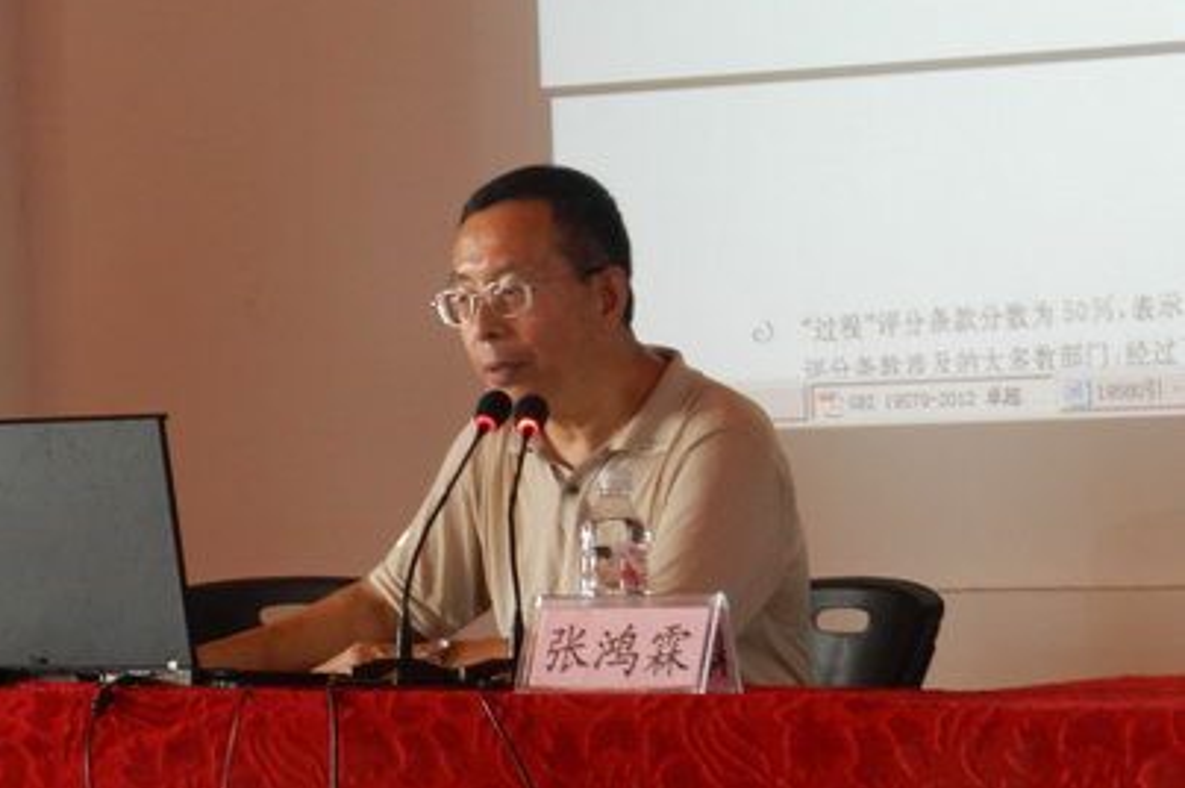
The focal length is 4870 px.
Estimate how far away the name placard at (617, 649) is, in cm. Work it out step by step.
Opposite edges: (524, 648), (732, 645)
Actual span ≈ 19.8 cm
Span in pixels = sqrt((732 - 524)^2 + (648 - 645)^2) = 208 px
Depth = focal length * actual span / span in pixels = 4870 * 19.8 / 208 = 463.6 cm
